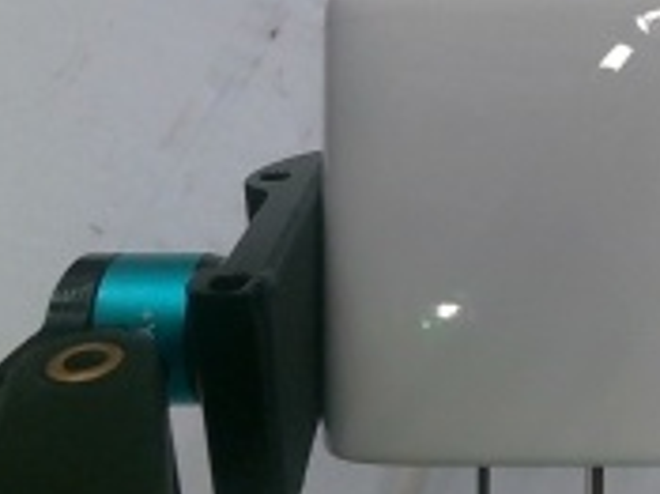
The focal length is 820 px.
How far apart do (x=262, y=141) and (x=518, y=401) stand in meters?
0.221

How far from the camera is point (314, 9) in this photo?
30.6cm

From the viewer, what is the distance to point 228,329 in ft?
0.250

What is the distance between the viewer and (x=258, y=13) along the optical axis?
1.022ft

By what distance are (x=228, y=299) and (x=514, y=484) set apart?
196 millimetres

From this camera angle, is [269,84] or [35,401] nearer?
[35,401]

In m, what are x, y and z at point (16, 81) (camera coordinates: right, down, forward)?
(-0.117, -0.063, 0.330)

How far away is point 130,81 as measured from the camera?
1.042ft

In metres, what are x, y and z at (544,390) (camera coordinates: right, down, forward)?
(0.023, 0.016, 0.087)

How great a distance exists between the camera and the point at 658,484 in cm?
23.7

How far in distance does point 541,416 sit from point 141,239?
230 millimetres

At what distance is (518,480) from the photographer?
9.73 inches

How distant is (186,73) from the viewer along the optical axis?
12.29 inches

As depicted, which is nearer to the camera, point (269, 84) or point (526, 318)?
point (526, 318)

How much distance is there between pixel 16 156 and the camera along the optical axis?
12.63 inches

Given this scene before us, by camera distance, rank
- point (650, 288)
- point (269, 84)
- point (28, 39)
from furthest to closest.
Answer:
point (28, 39), point (269, 84), point (650, 288)
